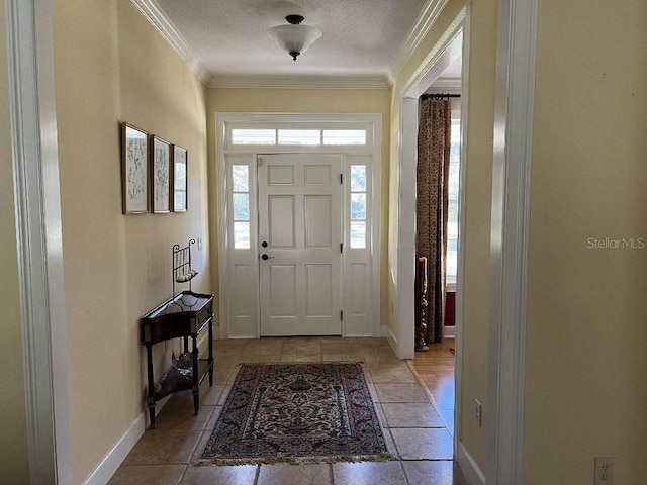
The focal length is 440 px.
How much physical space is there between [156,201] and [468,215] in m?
2.03

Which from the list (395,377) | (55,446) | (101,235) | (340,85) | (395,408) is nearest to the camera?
(55,446)

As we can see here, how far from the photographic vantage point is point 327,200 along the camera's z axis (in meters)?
4.79

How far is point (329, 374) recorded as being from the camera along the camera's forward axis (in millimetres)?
3811

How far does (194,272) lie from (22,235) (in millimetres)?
2060

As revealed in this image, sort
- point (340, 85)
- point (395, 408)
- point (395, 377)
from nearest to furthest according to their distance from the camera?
point (395, 408) < point (395, 377) < point (340, 85)

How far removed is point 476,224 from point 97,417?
215 cm

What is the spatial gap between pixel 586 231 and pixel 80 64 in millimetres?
2268

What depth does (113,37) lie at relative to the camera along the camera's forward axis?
2.42 meters

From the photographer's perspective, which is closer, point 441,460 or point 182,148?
point 441,460

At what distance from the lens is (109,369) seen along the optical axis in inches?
93.0

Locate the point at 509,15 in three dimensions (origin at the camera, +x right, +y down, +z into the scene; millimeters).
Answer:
(637, -779, 1514)

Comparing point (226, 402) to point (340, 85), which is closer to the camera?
point (226, 402)

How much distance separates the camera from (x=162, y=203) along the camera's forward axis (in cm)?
315

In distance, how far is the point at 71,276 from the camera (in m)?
1.96

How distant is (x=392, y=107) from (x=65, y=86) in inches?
130

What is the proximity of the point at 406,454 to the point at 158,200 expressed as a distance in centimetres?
229

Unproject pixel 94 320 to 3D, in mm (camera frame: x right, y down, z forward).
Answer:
(-1135, 388, 2186)

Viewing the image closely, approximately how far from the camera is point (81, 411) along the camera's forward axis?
2057 millimetres

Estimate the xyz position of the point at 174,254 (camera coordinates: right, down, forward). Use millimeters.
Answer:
(-1175, 92, 3477)

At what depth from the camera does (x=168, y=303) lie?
126 inches

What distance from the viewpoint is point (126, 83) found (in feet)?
8.50

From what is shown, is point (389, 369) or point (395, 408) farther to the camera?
point (389, 369)
